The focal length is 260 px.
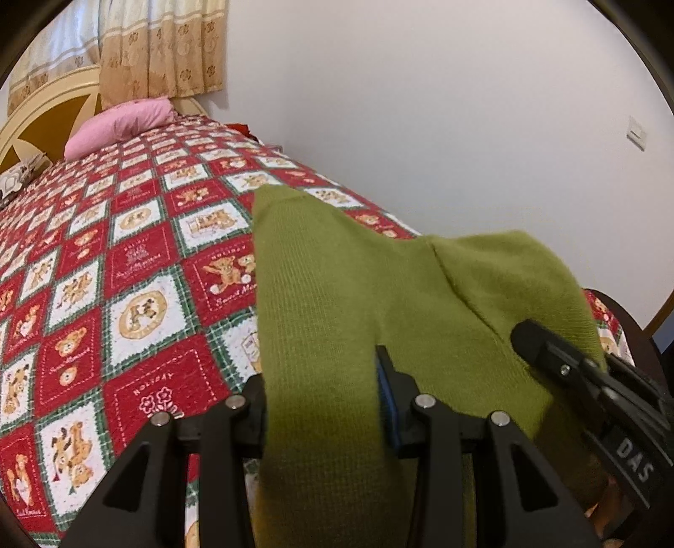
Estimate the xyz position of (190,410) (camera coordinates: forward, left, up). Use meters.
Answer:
(0.126, 0.083, -0.073)

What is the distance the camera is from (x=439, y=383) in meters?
0.115

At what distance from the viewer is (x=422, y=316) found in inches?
5.55

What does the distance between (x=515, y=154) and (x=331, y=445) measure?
42.82 inches

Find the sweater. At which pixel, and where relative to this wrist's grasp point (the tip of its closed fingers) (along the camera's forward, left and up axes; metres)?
(337, 304), offset (-0.029, -0.003, 0.029)

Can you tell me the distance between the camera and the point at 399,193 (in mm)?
1230

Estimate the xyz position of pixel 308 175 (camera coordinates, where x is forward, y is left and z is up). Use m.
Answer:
(0.440, 0.039, 0.205)

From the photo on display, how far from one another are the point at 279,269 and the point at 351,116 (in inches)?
57.17

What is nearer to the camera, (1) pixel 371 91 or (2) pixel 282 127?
(1) pixel 371 91

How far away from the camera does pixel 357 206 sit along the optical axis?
14.47 inches

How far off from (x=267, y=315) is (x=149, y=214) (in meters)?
0.309

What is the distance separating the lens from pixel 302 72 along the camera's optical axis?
49.31 inches

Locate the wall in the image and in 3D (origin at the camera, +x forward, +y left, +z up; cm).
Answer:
(421,106), at (88.3, -40.6, 80.9)

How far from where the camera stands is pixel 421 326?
0.137m

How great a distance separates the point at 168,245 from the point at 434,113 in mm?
1131

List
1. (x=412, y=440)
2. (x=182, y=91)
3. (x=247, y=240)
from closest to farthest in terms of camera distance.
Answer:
(x=412, y=440), (x=247, y=240), (x=182, y=91)

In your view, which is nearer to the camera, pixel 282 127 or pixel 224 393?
pixel 224 393

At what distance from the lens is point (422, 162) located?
1.038 metres

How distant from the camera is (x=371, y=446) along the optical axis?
0.228 feet

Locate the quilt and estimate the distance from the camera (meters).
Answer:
(127, 270), 0.202 meters
